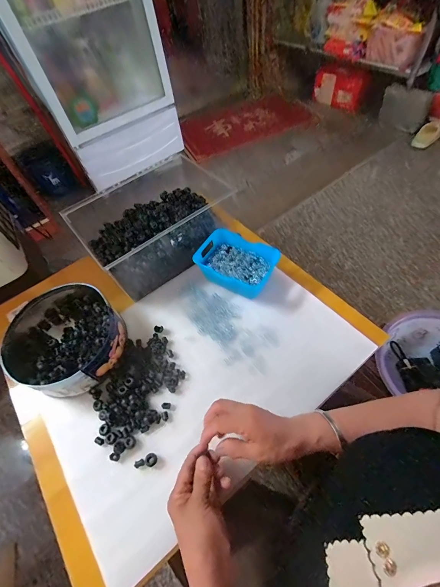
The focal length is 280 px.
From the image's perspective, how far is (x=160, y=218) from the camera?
600 millimetres

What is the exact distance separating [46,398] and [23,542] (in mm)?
699

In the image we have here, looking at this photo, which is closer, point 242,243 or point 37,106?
point 242,243

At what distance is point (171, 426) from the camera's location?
1.454 ft

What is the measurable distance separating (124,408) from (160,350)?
11.2 centimetres

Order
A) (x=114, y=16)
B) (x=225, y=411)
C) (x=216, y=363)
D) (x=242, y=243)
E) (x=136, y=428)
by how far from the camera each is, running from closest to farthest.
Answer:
(x=225, y=411) < (x=136, y=428) < (x=216, y=363) < (x=242, y=243) < (x=114, y=16)

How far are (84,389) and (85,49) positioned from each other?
1643mm

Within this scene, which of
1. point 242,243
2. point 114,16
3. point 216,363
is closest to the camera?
point 216,363

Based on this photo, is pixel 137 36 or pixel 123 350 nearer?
pixel 123 350

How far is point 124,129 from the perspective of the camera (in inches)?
57.96

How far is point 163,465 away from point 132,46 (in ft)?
5.66

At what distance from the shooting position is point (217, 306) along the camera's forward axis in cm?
55.5

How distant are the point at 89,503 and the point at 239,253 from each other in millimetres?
483

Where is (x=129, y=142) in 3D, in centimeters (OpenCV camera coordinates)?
(-49.6, -82.5, 151.9)

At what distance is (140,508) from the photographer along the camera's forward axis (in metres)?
0.39

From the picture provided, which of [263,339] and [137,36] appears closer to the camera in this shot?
[263,339]

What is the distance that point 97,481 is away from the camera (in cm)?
41.0

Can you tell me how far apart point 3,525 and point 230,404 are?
0.95 meters

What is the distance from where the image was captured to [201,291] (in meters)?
0.58

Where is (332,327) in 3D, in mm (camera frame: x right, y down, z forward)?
(207, 62, 508)

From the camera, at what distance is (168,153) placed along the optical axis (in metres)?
1.62

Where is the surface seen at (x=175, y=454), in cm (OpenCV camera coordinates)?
(-6.9, 24.5, 42.3)

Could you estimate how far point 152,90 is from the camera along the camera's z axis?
145.2 centimetres
